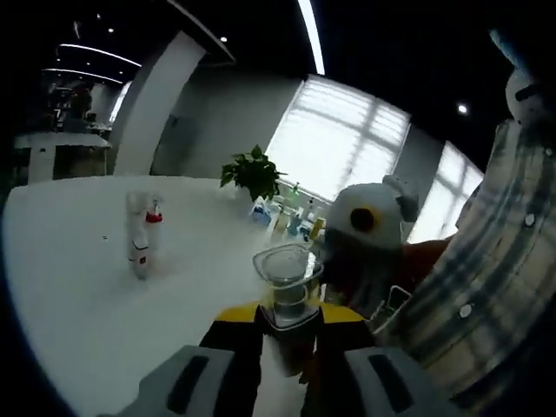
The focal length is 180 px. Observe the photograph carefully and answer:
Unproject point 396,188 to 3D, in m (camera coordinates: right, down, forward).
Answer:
(0.101, -0.029, 0.144)

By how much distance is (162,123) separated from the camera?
1.988 m

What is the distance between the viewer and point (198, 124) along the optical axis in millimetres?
2579

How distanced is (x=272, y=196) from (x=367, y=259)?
1.054 m

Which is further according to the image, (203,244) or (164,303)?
(203,244)

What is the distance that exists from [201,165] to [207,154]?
212mm

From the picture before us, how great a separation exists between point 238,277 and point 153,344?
304 mm

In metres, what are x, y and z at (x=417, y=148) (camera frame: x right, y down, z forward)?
(1.897, -1.025, 2.009)

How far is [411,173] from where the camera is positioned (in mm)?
2093

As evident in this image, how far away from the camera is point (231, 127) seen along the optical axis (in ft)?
8.217

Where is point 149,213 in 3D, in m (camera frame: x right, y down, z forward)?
(-0.285, -0.014, 0.307)

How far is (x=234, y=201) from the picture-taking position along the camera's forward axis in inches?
44.91

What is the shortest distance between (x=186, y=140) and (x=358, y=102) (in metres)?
2.858

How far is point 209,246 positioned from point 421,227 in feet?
9.050

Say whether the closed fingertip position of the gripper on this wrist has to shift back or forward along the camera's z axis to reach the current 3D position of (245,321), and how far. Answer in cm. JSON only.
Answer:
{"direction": "back", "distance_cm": 4.1}

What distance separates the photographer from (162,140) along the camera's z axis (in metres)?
2.730

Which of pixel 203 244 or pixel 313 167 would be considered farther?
pixel 313 167

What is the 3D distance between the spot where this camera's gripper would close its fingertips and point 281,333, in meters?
0.038

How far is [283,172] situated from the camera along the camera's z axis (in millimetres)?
2484

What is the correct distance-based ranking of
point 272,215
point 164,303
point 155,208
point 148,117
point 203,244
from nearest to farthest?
point 164,303 → point 155,208 → point 203,244 → point 272,215 → point 148,117

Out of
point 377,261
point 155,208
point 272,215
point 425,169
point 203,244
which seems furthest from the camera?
point 425,169

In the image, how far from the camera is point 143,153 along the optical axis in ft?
6.474

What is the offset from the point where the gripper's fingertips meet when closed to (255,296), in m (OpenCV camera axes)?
(-0.074, 0.144, 0.308)

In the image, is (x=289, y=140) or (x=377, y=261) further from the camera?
(x=289, y=140)

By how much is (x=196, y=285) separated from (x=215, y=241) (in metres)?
0.246

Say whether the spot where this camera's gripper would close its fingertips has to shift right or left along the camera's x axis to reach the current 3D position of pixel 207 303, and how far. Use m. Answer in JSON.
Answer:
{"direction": "left", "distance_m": 0.166}

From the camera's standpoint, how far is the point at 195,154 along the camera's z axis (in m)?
2.667
